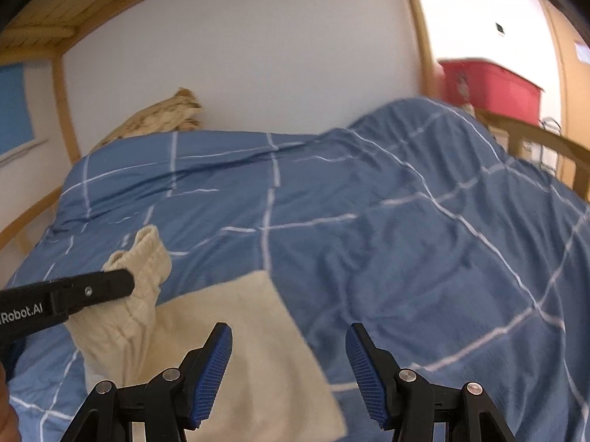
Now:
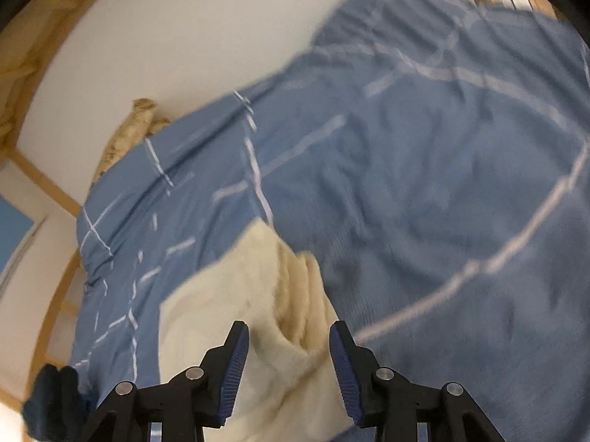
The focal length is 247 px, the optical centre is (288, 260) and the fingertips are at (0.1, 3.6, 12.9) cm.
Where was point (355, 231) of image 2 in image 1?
[341, 314]
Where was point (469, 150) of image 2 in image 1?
[442, 285]
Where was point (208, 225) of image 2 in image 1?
[207, 250]
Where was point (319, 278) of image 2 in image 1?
[303, 337]
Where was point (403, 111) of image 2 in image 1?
[405, 234]
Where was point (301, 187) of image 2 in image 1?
[302, 258]
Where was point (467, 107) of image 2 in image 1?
[455, 250]
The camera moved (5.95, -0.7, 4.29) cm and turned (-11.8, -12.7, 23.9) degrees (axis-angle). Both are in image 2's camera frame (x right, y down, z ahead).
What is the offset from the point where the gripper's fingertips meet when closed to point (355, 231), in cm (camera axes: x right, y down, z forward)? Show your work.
In image 1: (341, 314)
Lens distortion: small
Without the rotation = (341, 314) rotated by (11.8, 12.7, -23.9) degrees = (408, 226)
Parallax in x = 408 - 355 = 53 px
Pixels from centre = 408 - 288 = 120 px
Depth = (focal length * move right - pixels from centre * move ahead) / parallax = (247 * 5.95 - 120 * 4.29) / 53 = (1469.65 - 514.8) / 53 = 954.85 / 53 = 18.0 cm
Right of the camera ~ 5.1 cm
Down from the camera ~ -2.2 cm
From the fingertips = (right, down, depth) - fingertips = (5.1, -2.2, 18.0) - (0.1, 3.6, 12.9) = (5.0, -5.8, 5.1) cm
If I closed now, would that point be between the fingertips? no
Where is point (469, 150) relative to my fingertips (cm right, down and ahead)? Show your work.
In image 1: (442, 285)
Lens distortion: too large to triangulate
Depth ~ 14.4 cm
Right of the camera ~ 14.6 cm
Down from the camera ~ -8.9 cm
From the fingertips = (right, down, depth) - fingertips = (14.6, -8.9, 14.4) - (0.1, 3.6, 12.9) = (14.5, -12.5, 1.5) cm
If I closed now, would that point be between the fingertips? no
